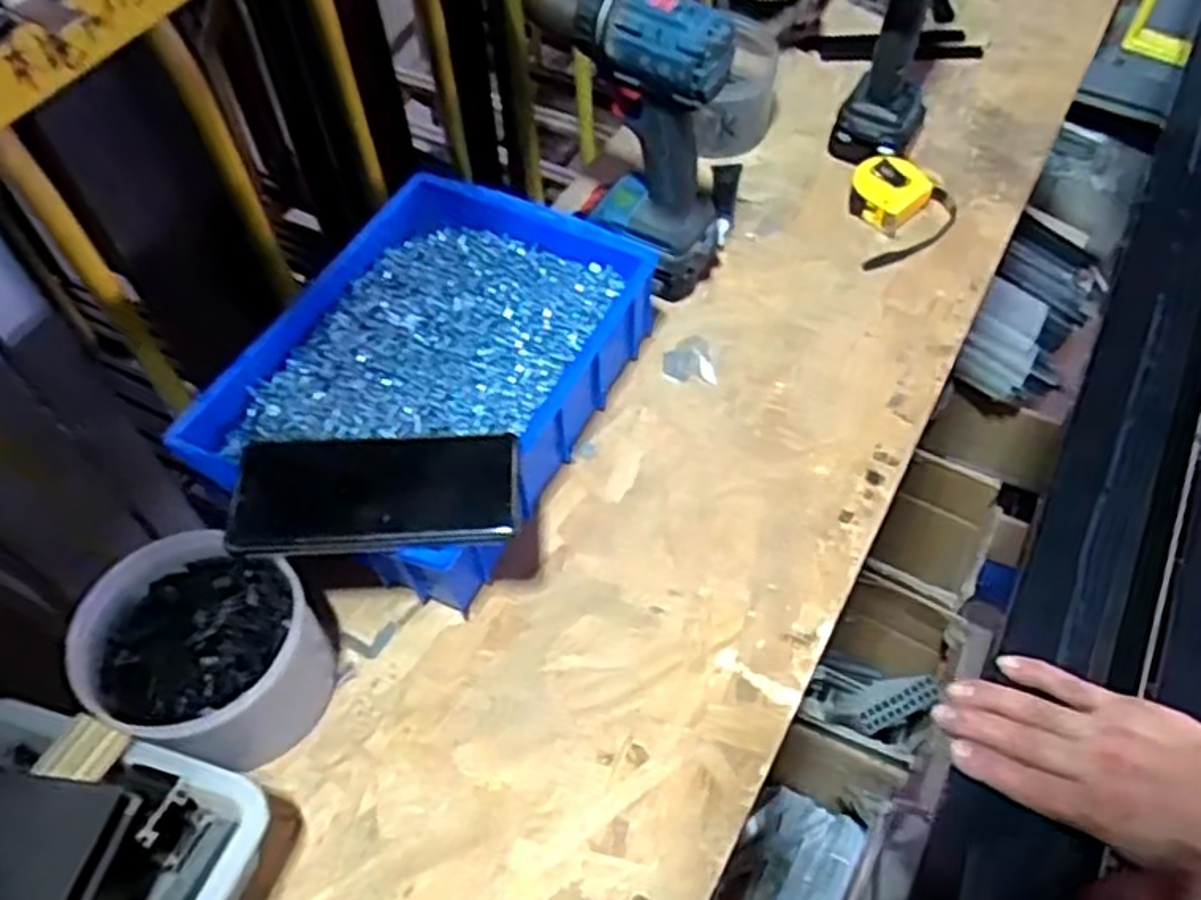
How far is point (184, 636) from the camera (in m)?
0.49
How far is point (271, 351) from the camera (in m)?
0.60
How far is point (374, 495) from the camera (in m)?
0.53
